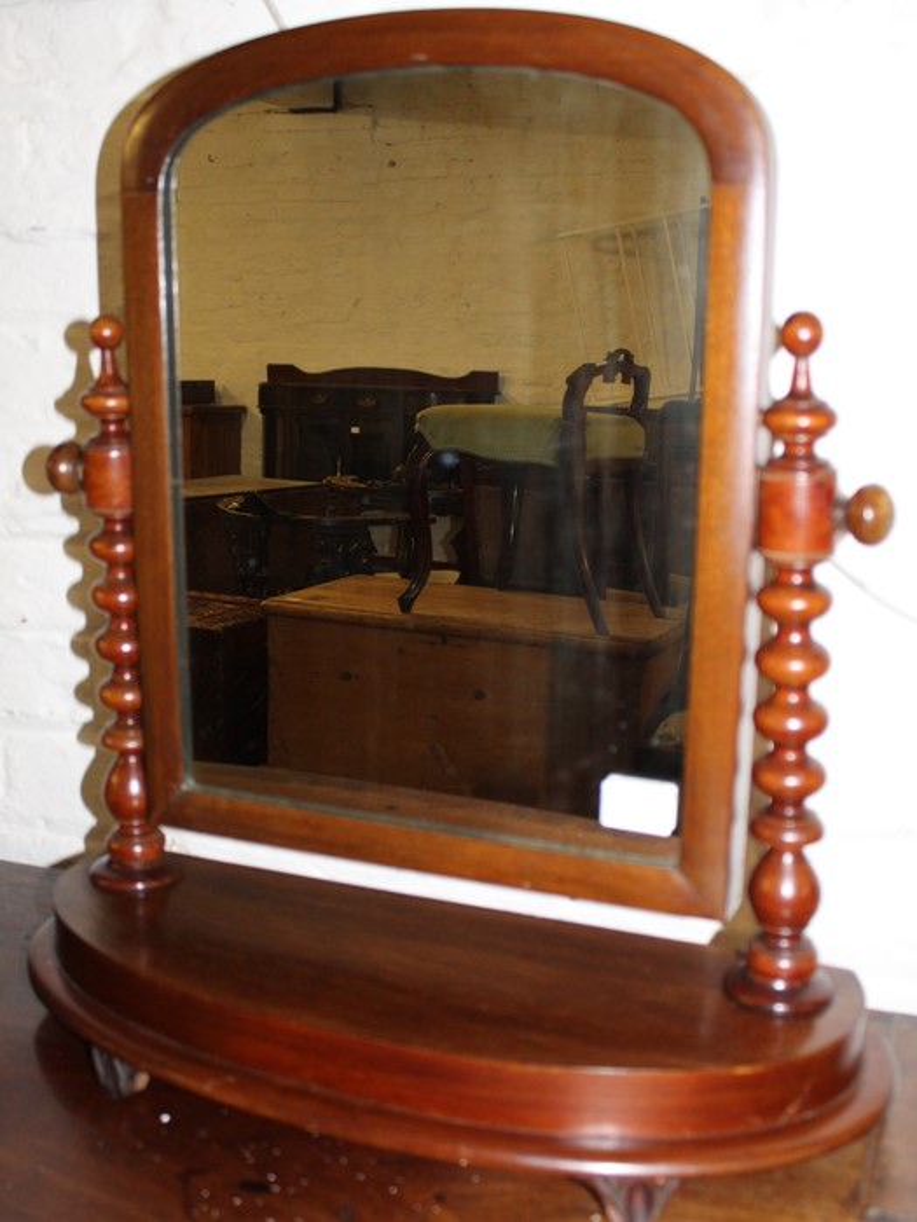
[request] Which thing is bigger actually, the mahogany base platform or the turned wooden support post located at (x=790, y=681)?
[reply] The mahogany base platform.
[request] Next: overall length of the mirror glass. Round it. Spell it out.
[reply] Fifty-six centimetres.
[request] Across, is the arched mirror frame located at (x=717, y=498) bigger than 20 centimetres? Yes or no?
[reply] Yes.
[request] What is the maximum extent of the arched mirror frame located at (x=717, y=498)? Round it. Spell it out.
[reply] Sixty centimetres.
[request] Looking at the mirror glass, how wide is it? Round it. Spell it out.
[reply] Thirty-eight centimetres.
